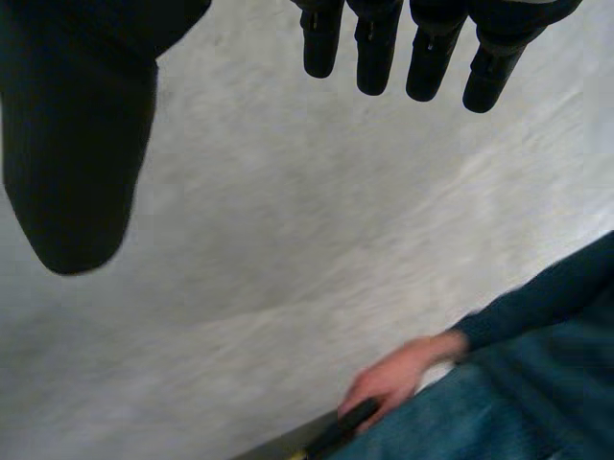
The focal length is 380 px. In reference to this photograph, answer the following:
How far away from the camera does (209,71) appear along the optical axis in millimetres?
561

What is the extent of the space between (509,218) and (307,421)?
0.753 metres

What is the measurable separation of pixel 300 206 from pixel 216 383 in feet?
1.519

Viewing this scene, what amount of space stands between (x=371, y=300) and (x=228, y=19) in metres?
0.649

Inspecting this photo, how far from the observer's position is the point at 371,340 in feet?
3.163

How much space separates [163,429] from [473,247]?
2.798 feet

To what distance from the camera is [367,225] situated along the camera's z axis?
2.584 ft

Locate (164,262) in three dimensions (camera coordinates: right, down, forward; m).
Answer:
(-0.251, 0.063, 0.680)

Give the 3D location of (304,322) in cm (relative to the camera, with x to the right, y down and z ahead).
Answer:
(0.2, 21.7, 85.9)

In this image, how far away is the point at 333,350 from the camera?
3.064ft

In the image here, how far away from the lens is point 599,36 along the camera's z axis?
756mm

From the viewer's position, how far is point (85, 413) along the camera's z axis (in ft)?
2.534

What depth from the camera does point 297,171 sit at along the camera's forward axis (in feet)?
2.237

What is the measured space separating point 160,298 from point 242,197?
249 mm

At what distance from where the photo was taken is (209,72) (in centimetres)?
56.1

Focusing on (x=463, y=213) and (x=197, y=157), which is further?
(x=463, y=213)

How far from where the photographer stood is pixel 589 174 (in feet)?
3.050

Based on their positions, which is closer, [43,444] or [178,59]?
[178,59]

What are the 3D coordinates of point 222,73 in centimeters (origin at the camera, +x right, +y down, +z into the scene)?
(-12.3, -23.2, 56.7)

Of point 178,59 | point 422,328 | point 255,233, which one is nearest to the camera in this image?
point 178,59

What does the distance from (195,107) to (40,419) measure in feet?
2.250

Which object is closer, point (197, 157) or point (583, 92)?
point (197, 157)

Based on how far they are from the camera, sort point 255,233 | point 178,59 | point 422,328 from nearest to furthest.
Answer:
point 178,59, point 255,233, point 422,328
